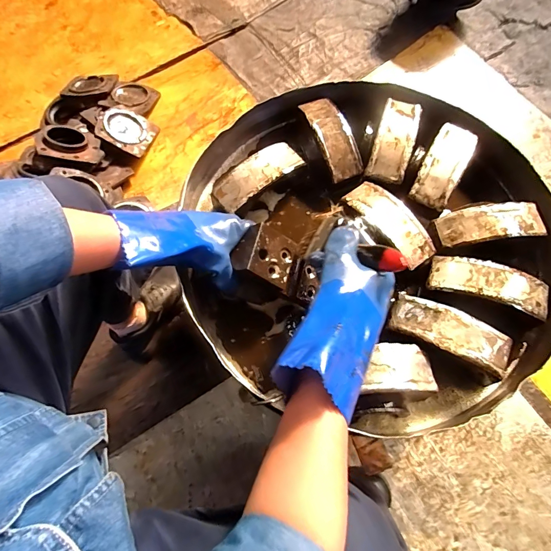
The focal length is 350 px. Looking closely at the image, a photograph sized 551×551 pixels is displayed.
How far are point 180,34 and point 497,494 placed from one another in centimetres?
166.5

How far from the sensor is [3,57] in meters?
1.35

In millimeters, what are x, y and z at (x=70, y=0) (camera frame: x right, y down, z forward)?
(-834, -1122, 1446)

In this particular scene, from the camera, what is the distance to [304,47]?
1259 millimetres

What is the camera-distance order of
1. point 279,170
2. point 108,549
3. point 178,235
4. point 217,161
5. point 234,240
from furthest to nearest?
point 217,161 → point 279,170 → point 234,240 → point 178,235 → point 108,549

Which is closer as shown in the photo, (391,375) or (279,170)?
(391,375)

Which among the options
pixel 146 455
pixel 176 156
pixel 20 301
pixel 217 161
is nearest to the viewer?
pixel 20 301

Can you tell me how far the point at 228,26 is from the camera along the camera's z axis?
1328 millimetres

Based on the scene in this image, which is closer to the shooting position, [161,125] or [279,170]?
[279,170]

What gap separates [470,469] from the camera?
2.413 feet

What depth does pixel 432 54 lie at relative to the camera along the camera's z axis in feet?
4.08

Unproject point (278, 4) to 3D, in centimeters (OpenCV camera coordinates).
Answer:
(1.1, -104.8, 137.4)

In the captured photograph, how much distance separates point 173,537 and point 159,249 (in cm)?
30.8

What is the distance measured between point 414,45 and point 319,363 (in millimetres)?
1377

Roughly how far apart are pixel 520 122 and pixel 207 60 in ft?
3.51

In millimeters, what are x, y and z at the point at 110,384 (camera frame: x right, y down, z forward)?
(-390, 258, 838)

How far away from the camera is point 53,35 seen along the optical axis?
136.7 centimetres

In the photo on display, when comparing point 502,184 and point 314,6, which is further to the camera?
point 314,6

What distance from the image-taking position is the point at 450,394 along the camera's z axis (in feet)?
1.66

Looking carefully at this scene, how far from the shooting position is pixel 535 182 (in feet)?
1.92

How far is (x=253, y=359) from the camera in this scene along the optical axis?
53.0 centimetres

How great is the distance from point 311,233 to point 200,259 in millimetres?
158

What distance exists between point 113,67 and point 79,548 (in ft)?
4.71
